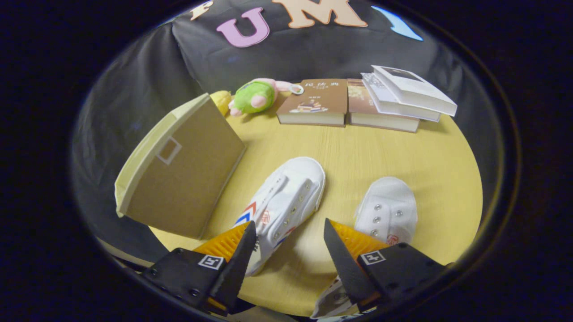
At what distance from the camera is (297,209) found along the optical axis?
169mm

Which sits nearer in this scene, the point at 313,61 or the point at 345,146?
the point at 345,146

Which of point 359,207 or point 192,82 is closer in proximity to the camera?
point 359,207

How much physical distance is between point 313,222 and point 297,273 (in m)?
0.10

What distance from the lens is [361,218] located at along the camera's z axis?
150 mm

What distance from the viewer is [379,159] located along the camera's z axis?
23.4 centimetres

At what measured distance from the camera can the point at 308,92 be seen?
395 millimetres

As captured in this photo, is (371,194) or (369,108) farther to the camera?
(369,108)

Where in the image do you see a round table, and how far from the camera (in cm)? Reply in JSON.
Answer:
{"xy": [358, 156], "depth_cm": 25.2}

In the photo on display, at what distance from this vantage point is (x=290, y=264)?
0.17 m

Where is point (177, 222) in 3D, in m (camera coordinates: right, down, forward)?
(-0.192, 0.109, 0.178)

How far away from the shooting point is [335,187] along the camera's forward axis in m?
0.23

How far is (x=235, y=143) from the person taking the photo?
316mm

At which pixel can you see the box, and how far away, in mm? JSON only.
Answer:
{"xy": [183, 179], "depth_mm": 197}

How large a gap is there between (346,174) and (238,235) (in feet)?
0.65

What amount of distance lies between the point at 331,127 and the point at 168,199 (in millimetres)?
363

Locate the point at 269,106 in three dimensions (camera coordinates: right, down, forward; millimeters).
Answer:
(-64, -211, 413)

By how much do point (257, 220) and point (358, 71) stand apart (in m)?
0.80

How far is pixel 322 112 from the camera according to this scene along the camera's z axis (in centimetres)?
30.6

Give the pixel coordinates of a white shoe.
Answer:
(284, 203)
